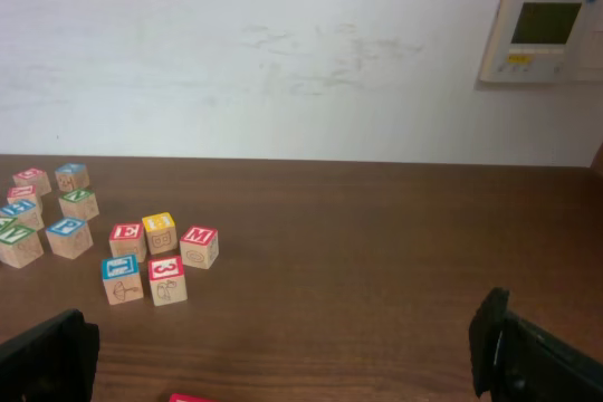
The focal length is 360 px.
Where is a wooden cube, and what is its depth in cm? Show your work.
Location: (120, 268)
Edges: (117, 258), (126, 301)
Apparent size = √((126 − 117)² + (301 − 258)²) = 44 px
True size ≈ 4.0 cm
Distance from the camera = focal length × true size / apparent size = 360 × 4.0 / 44 = 32.7 cm
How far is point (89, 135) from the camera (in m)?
0.616
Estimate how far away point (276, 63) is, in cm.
55.3
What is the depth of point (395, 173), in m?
0.593
